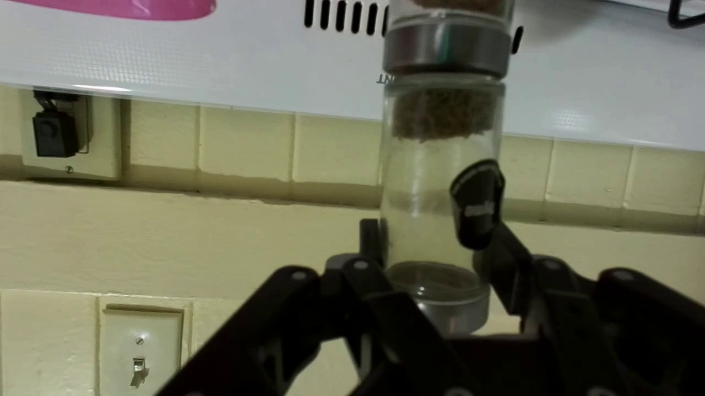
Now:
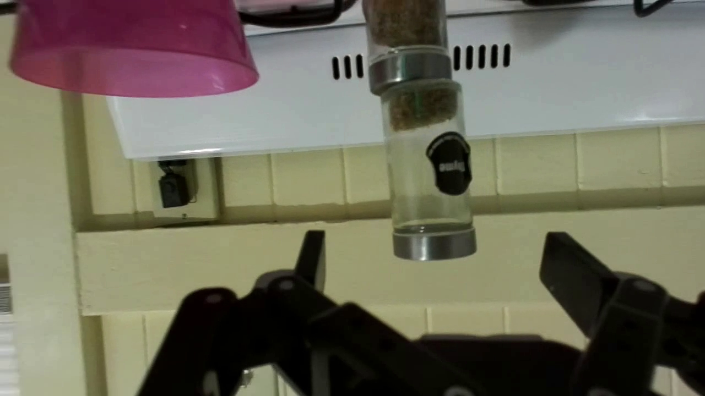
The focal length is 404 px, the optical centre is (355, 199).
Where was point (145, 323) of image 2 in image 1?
[1, 303]
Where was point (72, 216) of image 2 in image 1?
out of view
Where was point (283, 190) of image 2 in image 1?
[212, 154]
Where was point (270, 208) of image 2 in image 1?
[192, 174]
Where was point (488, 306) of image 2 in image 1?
hidden
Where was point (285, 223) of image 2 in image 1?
[211, 196]
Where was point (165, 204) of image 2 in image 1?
[40, 152]
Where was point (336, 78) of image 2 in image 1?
[308, 24]
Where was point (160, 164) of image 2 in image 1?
[36, 94]
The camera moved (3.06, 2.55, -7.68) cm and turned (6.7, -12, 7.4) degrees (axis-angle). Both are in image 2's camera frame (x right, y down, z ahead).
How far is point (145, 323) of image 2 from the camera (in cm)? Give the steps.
Match in image 1: (1, 303)
Lens distortion: small
Corrected for the turn = (1, 303) rotated by (-6.7, 12, -7.4) degrees = (135, 373)
Parallax in y = 373 - 323 = 50 px
Pixels from centre = 373 - 199 = 174 px
Depth = (focal length × move down - pixels from centre × move ahead) / parallax = (404 × 2.55 - 174 × (-7.68)) / 50 = (1030.2 - (-1336.32)) / 50 = 2366.52 / 50 = 47.3 cm
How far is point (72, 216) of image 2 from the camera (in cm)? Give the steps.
Match in image 1: out of view, so can't triangulate
Depth by eye ≈ 47.1 cm
